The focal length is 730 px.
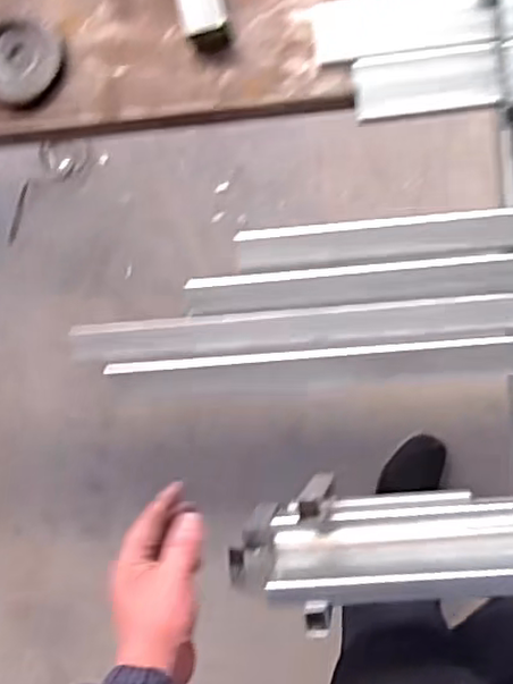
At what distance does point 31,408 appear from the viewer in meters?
1.51

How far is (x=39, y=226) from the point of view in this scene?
149.6 cm

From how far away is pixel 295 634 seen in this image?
1.44 m

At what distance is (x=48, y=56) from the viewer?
752mm

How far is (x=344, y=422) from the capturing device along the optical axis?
57.02 inches

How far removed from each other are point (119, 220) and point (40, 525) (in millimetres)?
637

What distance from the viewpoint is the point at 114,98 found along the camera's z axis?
0.75 metres

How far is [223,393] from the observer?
144.4 cm

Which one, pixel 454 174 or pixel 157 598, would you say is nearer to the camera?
pixel 157 598

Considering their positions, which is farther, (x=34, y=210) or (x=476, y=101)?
(x=34, y=210)

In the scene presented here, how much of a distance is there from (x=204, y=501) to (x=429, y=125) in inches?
33.45

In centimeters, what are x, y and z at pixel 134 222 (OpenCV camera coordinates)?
(-23.6, -23.1, 145.4)

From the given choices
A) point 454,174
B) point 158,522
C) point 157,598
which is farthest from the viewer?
point 454,174

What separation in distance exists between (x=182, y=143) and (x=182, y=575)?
1.03 m

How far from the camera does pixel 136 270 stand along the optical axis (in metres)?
1.46

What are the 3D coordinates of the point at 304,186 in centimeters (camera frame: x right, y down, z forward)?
(9.7, -30.5, 144.9)

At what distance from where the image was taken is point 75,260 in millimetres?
1471

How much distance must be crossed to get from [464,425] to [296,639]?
54.2cm

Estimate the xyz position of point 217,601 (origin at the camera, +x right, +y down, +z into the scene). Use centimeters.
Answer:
(-7.5, 50.6, 141.1)

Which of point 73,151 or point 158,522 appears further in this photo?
point 73,151

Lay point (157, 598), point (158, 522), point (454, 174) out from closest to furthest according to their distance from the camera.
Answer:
point (157, 598), point (158, 522), point (454, 174)

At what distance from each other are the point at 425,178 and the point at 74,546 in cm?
100.6

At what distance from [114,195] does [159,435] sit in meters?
0.48
